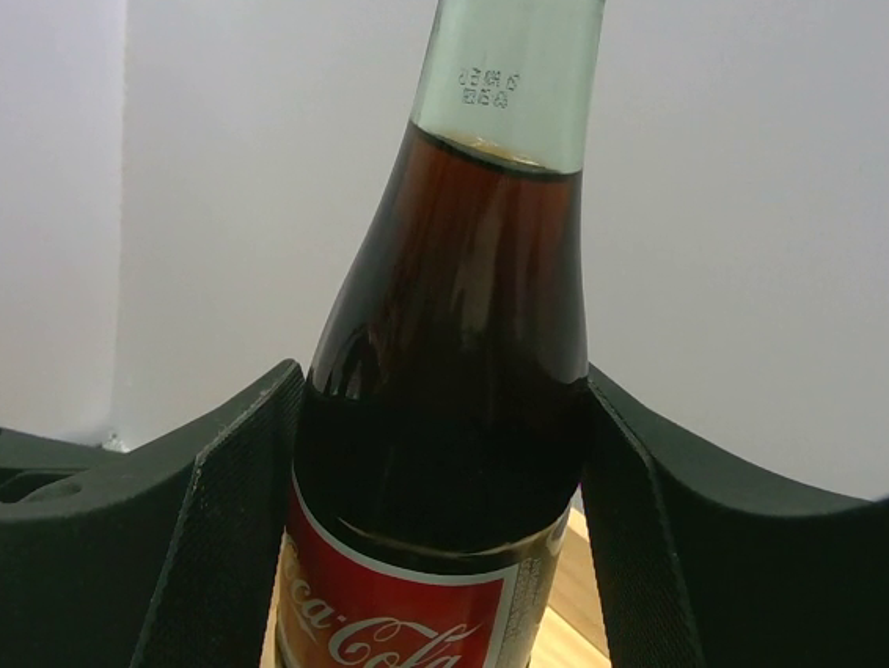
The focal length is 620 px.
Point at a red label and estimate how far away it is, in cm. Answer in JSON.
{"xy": [360, 612], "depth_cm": 11.0}
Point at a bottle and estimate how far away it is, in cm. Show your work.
Pixel: (445, 431)
Opposite edges: (348, 276), (583, 307)
Apparent span = sqrt((583 - 348)^2 + (307 - 276)^2) = 237 px
Real span: about 4.3 cm
Depth = focal length * real span / apparent span = 620 * 4.3 / 237 = 11.2 cm
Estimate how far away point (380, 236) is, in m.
0.105
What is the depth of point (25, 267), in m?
0.768
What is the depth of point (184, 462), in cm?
8.8
